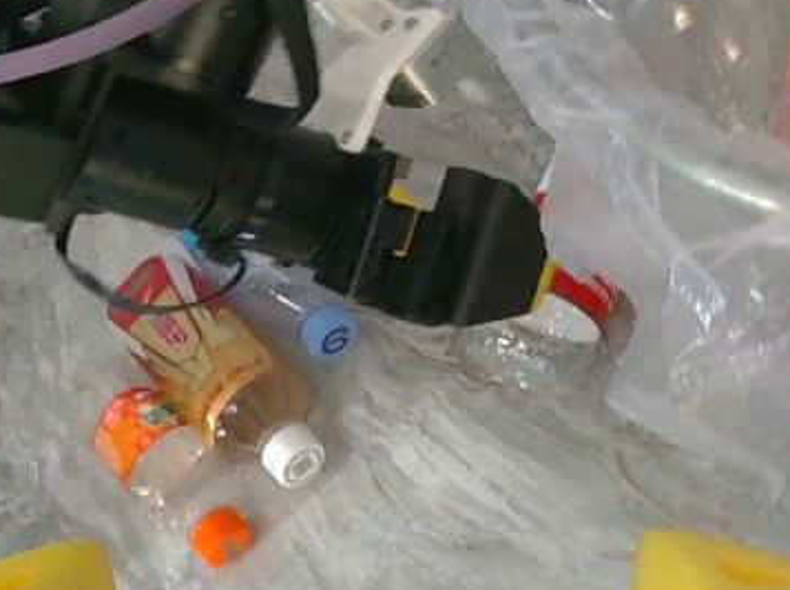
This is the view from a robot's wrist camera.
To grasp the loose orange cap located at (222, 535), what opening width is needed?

about 32 millimeters

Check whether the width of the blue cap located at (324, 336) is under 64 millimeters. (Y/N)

Y

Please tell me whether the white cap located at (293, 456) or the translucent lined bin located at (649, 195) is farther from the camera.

the white cap

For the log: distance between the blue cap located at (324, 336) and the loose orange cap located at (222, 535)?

about 122 millimeters

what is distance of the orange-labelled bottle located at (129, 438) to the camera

about 498 millimeters

